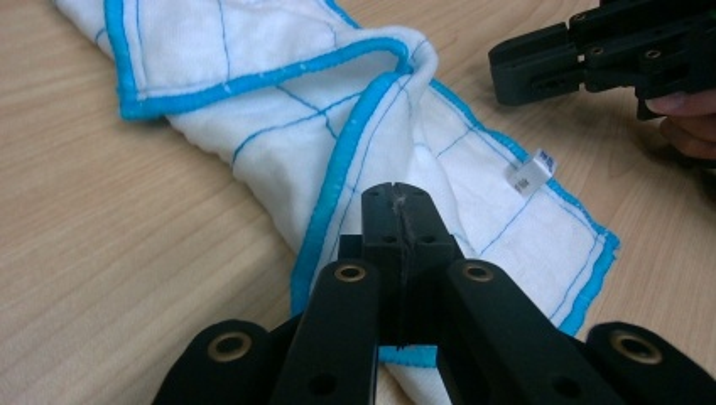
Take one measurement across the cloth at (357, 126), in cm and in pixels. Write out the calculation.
Physical size: about 9.5 cm
Endpoints: (269, 211), (435, 52)
Apparent size = sqrt((435 - 269)^2 + (211 - 52)^2) = 230 px
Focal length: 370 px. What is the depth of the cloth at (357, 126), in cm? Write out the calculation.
Distance = focal length * physical size / apparent size = 370 * 9.5 / 230 = 15.3 cm
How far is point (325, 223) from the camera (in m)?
0.107
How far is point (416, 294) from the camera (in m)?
0.080
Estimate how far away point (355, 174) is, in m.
0.115
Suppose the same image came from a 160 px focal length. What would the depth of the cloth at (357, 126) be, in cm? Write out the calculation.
Distance = focal length * physical size / apparent size = 160 * 9.5 / 230 = 6.6 cm
